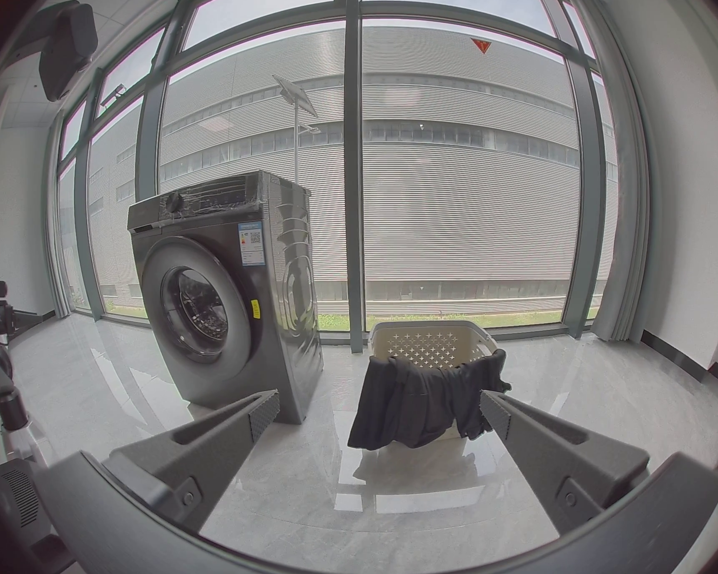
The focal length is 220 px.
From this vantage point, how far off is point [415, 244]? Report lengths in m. Point [415, 244] sits about 1.122 meters away.
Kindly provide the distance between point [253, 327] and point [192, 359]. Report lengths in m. It's about 0.349 meters.
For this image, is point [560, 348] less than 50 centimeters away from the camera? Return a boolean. False
